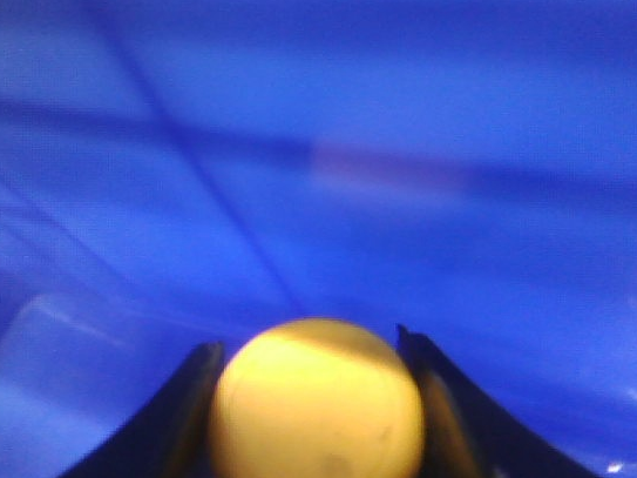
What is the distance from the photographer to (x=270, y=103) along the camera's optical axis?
77 millimetres

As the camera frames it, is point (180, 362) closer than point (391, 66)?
No

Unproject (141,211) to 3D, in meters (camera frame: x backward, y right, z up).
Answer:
(-0.126, -0.039, 0.006)

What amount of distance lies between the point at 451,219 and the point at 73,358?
17.6cm

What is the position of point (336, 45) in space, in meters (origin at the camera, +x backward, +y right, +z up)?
(-0.065, 0.002, 0.022)

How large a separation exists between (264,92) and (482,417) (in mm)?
54

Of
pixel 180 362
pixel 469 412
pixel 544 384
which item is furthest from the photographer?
pixel 180 362

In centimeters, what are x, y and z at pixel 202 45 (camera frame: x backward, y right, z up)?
(-7.1, -1.4, 2.4)

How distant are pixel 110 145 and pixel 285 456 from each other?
61 mm

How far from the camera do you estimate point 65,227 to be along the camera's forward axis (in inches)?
6.02

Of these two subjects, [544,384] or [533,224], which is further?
[544,384]

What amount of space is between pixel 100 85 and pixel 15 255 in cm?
13.8

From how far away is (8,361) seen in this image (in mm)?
221

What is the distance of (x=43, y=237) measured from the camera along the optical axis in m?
0.169

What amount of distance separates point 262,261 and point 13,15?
0.234 feet

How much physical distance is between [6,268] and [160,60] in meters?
0.165

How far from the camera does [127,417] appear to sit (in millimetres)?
204

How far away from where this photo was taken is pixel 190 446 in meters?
0.086

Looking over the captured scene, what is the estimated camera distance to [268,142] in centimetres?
8.6

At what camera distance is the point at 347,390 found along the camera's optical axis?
0.099 m

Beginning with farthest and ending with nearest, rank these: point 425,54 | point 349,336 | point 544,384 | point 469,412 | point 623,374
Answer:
point 544,384 → point 623,374 → point 349,336 → point 469,412 → point 425,54

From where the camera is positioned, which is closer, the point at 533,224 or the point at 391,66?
the point at 391,66

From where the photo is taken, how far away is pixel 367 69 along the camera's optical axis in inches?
2.62
